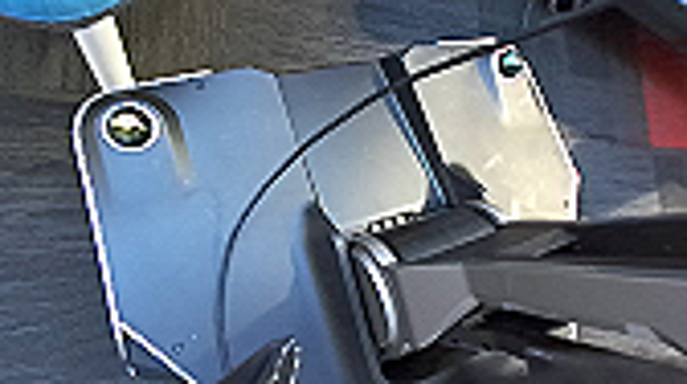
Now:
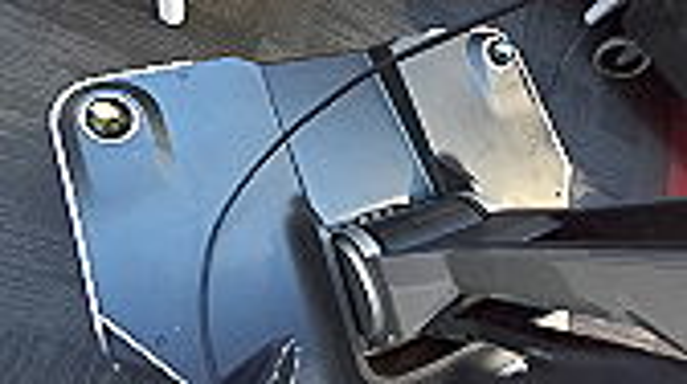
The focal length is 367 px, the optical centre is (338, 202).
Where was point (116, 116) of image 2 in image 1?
moved
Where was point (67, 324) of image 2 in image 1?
out of view
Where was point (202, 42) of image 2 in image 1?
hidden
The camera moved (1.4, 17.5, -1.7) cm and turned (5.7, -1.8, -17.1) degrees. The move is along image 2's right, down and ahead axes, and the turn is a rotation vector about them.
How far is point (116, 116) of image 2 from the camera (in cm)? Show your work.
Match in image 1: it moved, so can't triangulate
Estimated depth: about 37.7 cm
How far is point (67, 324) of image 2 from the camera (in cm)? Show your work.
Match in image 1: out of view, so can't triangulate
Estimated depth: about 56.3 cm
